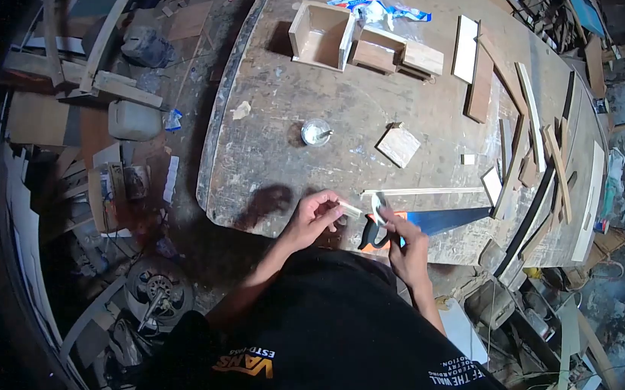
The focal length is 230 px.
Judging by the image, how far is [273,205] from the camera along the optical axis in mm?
680

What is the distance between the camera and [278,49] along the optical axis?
619 mm

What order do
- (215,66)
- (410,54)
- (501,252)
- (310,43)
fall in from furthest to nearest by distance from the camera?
(215,66) → (501,252) → (310,43) → (410,54)

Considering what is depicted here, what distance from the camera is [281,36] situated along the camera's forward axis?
60.3 cm

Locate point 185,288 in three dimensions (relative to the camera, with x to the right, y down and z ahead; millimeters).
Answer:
(-953, 684, 1434)

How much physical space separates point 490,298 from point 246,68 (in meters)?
1.936

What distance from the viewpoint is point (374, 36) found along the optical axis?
0.555 metres

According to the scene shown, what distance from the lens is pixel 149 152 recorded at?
1.369m

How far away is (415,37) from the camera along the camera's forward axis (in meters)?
0.593

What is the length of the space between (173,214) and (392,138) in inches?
60.68

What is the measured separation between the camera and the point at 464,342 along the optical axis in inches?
42.10

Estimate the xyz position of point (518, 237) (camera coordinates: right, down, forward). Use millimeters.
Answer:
(864, 190, 679)

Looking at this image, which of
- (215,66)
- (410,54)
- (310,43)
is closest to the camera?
(410,54)

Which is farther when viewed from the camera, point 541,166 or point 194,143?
point 194,143

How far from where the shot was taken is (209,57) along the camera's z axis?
1.304 metres

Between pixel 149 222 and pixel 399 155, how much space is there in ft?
5.627

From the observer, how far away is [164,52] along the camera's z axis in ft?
3.961

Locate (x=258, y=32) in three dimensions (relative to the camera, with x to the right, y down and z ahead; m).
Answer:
(-0.191, -0.524, 0.605)

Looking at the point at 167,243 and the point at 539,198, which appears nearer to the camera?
the point at 539,198

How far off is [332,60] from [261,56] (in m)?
0.225

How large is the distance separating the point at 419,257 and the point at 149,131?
1627 mm

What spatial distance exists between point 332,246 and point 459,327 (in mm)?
1326

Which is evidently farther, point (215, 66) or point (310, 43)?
point (215, 66)
